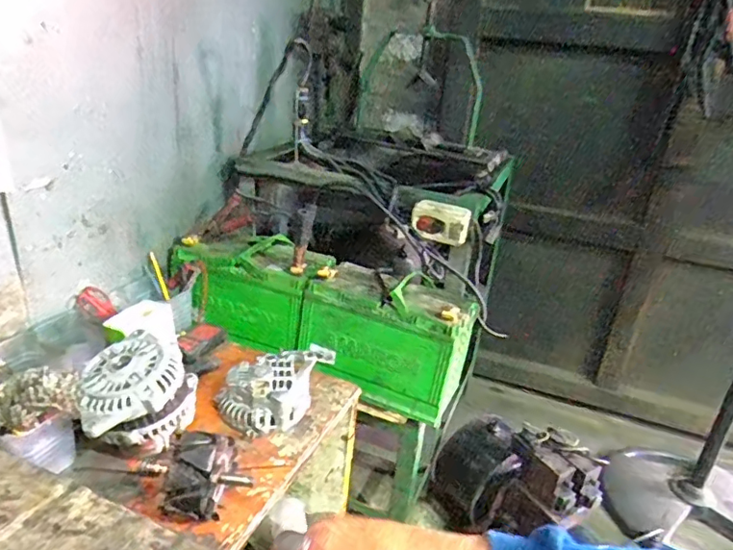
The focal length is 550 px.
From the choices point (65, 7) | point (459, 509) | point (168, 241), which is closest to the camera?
point (65, 7)

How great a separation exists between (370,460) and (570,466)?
0.529 metres

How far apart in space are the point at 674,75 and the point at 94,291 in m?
1.452

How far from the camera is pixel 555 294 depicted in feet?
6.018

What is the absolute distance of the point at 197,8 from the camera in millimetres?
1054

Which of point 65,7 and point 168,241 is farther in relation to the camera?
point 168,241

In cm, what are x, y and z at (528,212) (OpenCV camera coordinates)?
(49.8, -19.0, 169.1)

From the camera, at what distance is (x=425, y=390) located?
988mm

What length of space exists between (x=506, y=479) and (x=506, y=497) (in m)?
0.040

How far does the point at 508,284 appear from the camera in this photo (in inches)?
74.60

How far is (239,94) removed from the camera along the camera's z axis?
4.089 feet

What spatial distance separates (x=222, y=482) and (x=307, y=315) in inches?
17.10

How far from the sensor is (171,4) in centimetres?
98.8

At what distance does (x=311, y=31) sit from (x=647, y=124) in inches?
40.42

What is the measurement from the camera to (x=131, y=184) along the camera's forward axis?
100.7cm

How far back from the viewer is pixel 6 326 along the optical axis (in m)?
0.835

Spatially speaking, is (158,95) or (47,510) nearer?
(47,510)

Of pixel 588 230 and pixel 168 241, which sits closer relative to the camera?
pixel 168 241

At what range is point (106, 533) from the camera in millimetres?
561

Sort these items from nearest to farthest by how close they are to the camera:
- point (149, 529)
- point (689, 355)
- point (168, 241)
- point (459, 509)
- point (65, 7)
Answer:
point (149, 529), point (65, 7), point (168, 241), point (459, 509), point (689, 355)

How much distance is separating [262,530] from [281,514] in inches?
3.91

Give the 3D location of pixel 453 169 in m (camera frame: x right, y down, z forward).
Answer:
(0.203, -0.245, 1.284)

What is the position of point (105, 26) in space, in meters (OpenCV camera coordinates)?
(-0.415, -0.394, 0.875)
